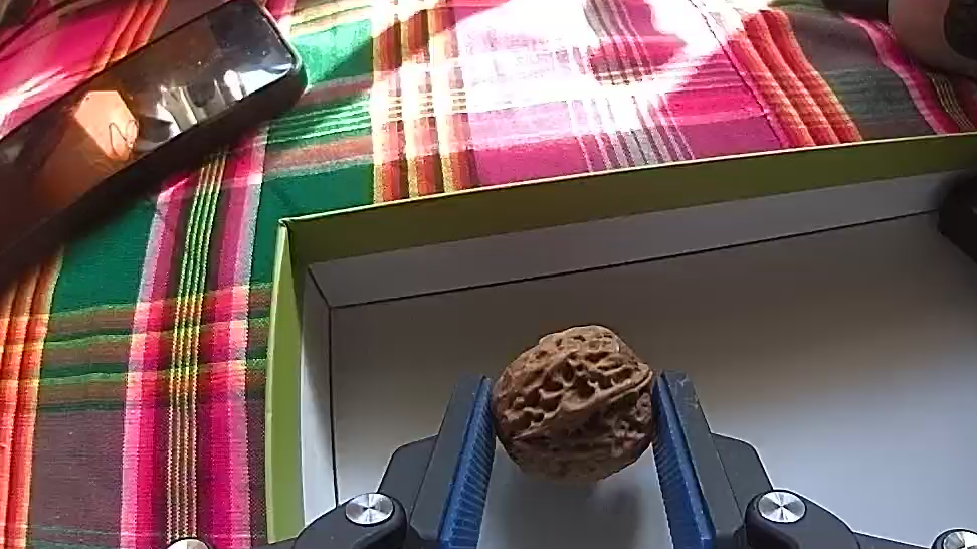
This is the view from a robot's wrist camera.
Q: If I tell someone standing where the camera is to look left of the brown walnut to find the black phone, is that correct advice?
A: yes
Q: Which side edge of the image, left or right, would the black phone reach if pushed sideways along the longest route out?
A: right
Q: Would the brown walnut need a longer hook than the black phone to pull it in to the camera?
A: no
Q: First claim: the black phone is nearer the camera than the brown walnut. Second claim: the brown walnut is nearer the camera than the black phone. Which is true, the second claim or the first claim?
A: the second claim
